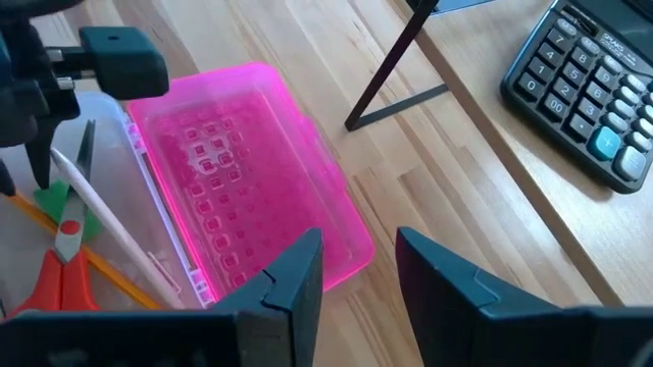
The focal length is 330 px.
(1) Would the green eraser @ 48,198 have to move leftward in the picture to reach its centre?
A) no
B) yes
Solution: A
(2) Suppose a robot must pull the green eraser @ 48,198, not push it, so it ends up further off-centre in the image. Which side of the green eraser @ 48,198 should the gripper hold, left or right?
A) right
B) left
Solution: B
